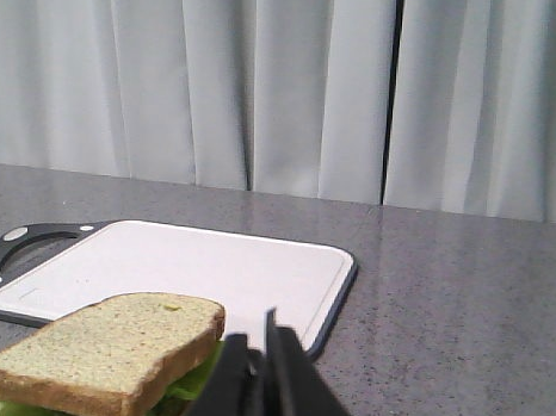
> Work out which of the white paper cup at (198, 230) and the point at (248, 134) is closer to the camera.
I can't see the white paper cup here.
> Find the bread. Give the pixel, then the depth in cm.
(106, 354), 34 centimeters
